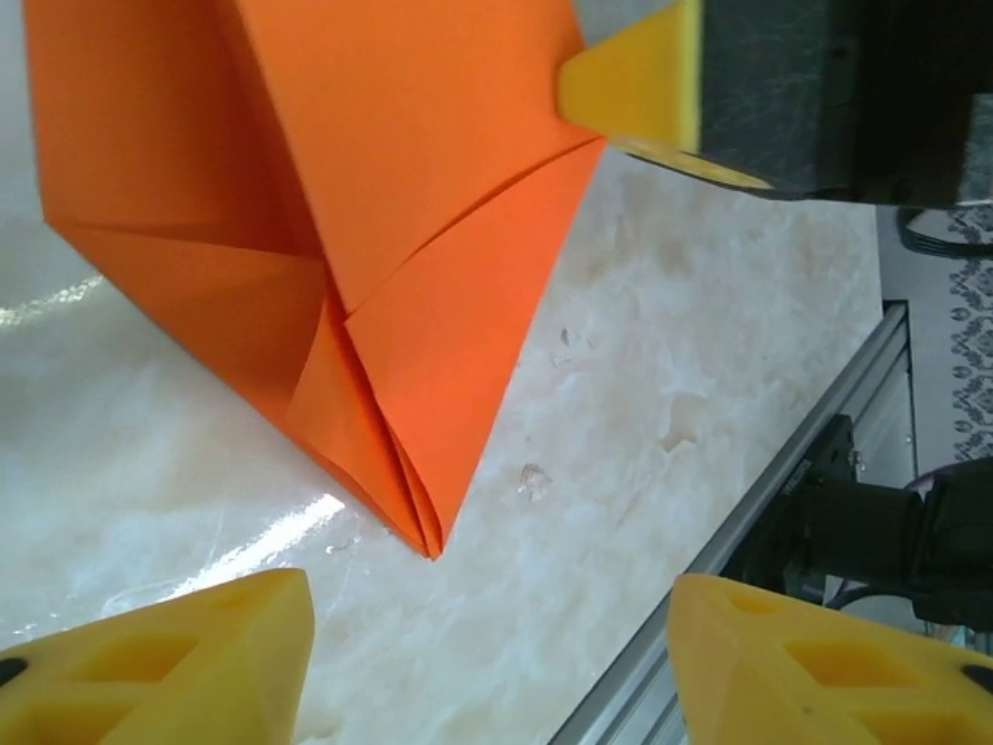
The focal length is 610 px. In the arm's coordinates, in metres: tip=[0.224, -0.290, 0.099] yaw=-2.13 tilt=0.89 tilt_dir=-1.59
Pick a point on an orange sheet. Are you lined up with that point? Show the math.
Orange sheet: pixel (329, 190)
Where the gripper would land if it went straight down: (242, 502)
Gap right in the image ≈ -0.001 m
Gap up in the image ≈ 0.070 m
Image right, in the arm's axes = (cos(yaw), sin(yaw)) = (cos(-2.13), sin(-2.13)) = (-0.531, -0.848)
Image up, in the arm's axes = (-sin(yaw), cos(yaw)) = (0.848, -0.531)
Move = gap right * image right + gap up * image up = -0.001 * (-0.531, -0.848) + 0.070 * (0.848, -0.531) = (0.060, -0.036) m
Goal = tip + move = (0.224, -0.290) + (0.060, -0.036) = (0.284, -0.326) m
Length of the move = sqrt(0.060^2 + (-0.036)^2) = 0.070 m
Lined up (within 0.02 m)? 0.070 >= 0.02, so no
